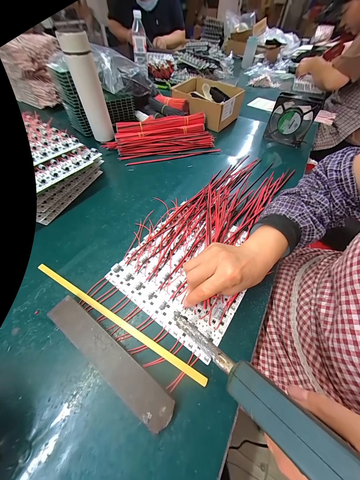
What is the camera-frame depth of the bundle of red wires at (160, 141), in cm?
53.9
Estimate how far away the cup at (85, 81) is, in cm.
47.6
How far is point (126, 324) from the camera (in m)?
0.251
